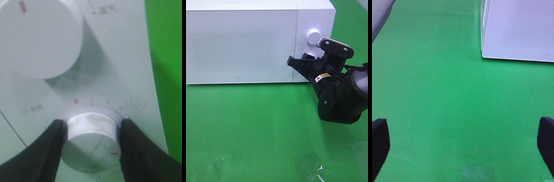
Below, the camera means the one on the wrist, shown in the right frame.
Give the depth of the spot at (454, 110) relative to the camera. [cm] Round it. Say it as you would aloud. Forty-two centimetres
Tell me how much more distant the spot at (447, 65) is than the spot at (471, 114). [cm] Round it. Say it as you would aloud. Nine centimetres
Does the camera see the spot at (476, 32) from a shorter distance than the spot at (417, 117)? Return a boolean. False
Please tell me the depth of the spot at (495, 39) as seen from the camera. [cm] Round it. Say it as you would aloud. Forty-eight centimetres
